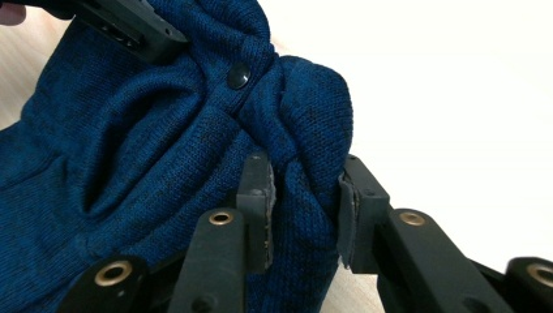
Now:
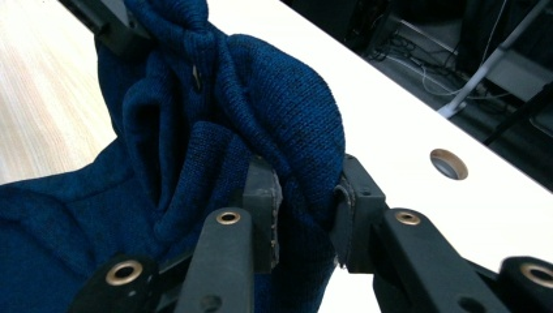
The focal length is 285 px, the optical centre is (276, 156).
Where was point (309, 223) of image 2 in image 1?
moved
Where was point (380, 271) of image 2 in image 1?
on the gripper
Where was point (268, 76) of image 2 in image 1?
moved
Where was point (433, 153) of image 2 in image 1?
out of view
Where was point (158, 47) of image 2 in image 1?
moved
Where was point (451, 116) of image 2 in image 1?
out of view
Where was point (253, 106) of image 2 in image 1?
moved
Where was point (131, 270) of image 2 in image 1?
on the gripper
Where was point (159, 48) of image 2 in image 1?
moved
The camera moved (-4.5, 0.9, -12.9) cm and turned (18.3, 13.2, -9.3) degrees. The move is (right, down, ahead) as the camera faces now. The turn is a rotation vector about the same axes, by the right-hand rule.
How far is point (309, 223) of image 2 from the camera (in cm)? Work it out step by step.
Same point in image 1: it moved, so can't triangulate
Estimated depth: about 8.8 cm
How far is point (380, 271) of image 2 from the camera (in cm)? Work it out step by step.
Same point in image 1: it moves with the camera, so can't triangulate
Estimated depth: about 7.2 cm
